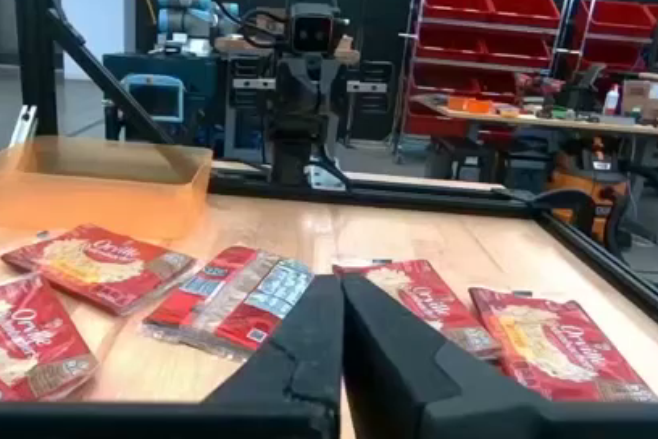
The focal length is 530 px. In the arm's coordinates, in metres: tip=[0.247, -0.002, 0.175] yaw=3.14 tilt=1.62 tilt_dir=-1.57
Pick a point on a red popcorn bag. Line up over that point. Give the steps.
Red popcorn bag: at (563, 360)
Where the gripper would land: below the image
Error right in the image ≈ 0.216 m
Error up in the image ≈ 0.246 m
Image right, in the arm's axes = (cos(yaw), sin(yaw)) = (cos(3.14), sin(3.14)) = (-1.000, 0.002)
Image up, in the arm's axes = (-sin(yaw), cos(yaw)) = (-0.002, -1.000)
Move = error right × image right + error up × image up = 0.216 × (-1.000, 0.002) + 0.246 × (-0.002, -1.000) = (-0.216, -0.246) m
Goal = tip + move = (0.247, -0.002) + (-0.216, -0.246) = (0.031, -0.248) m
Length of the move = √((-0.216)² + (-0.246)²) = 0.327 m
Lined up already (within 0.02 m)? 0.327 ≥ 0.02, so no
